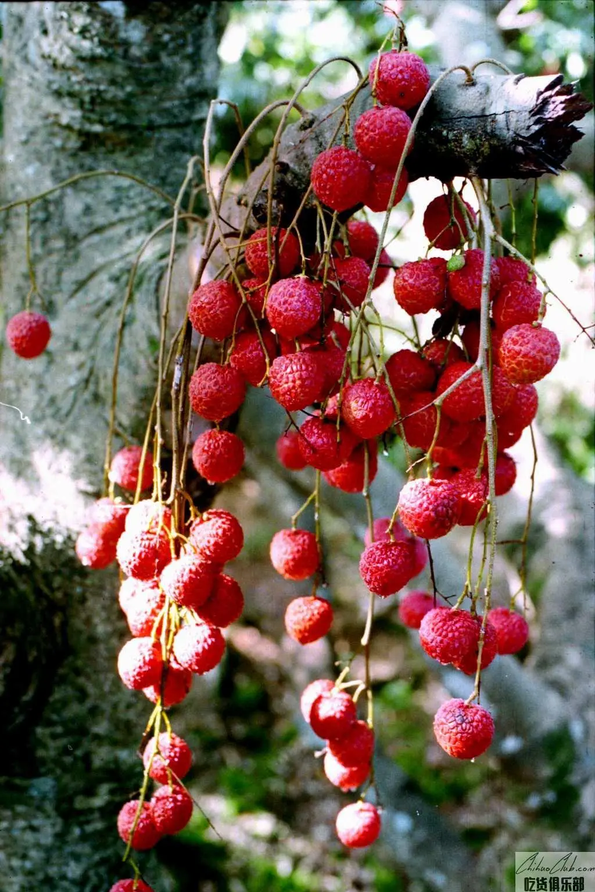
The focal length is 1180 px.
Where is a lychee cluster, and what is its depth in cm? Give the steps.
Pixel: (332, 436)
Edge pixels: (144, 886), (426, 68)
Span in the image = √((426 - 144)² + (886 - 68)²) = 865 px
Real span ≈ 44.2 cm
Depth = focal length · real span / span in the image = 1180 · 44.2 / 865 = 60.3 cm
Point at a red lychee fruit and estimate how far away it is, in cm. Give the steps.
Pixel: (340, 177)
Edge pixels: (333, 146), (346, 209)
Span in the image = √((346 - 333)² + (209 - 146)²) = 64 px
Real span ≈ 3.1 cm
Depth = focal length · real span / span in the image = 1180 · 3.1 / 64 = 57.2 cm
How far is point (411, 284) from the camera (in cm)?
57.2
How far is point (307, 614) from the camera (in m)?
0.66
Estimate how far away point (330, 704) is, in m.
0.65
